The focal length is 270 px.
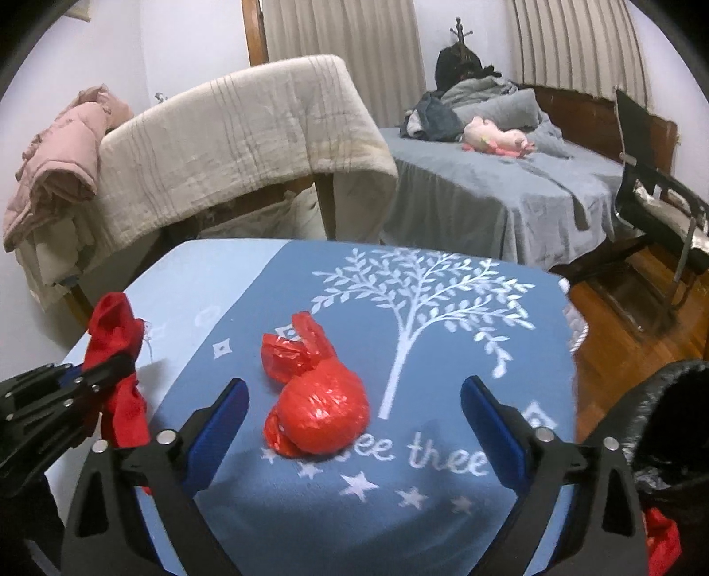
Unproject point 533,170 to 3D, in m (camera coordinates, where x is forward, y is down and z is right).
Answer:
(0.674, -0.431, 0.587)

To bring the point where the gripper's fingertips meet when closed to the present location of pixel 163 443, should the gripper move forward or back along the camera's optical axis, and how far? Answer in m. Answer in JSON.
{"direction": "back", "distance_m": 0.070}

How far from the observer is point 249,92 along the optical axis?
377 millimetres

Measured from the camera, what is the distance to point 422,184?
2.887 ft

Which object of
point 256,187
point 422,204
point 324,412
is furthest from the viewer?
point 422,204

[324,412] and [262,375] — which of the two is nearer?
[324,412]

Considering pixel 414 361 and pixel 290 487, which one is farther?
pixel 414 361

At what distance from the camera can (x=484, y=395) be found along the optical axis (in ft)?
0.304

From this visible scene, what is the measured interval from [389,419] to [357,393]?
0.107 feet

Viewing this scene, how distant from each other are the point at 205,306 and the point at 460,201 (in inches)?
27.36

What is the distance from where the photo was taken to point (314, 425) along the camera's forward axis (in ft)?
0.388

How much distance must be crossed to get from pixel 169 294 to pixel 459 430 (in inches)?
13.52

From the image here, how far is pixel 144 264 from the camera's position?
133.0 centimetres

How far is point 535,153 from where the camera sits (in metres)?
0.904

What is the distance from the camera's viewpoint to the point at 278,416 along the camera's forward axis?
12.8cm

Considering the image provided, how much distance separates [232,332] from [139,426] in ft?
0.398

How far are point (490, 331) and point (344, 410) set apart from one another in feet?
0.425

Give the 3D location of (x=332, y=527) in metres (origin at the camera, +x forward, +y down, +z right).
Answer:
(0.104, 0.116, -0.012)

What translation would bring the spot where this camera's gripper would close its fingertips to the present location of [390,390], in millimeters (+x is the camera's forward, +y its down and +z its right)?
(36, 19, 22)

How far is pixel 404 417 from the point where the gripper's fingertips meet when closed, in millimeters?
47

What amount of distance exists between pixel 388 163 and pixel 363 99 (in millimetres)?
2212

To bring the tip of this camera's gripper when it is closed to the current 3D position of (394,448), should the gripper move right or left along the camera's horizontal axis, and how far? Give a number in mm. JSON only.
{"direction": "right", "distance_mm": 21}

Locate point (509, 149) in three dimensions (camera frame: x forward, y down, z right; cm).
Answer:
(79.3, -57.9, 59.0)

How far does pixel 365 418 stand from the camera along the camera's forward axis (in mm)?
130

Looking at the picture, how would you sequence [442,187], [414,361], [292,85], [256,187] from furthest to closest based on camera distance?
[442,187], [256,187], [292,85], [414,361]

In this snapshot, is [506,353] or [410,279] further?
[410,279]

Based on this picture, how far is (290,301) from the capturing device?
24.5cm
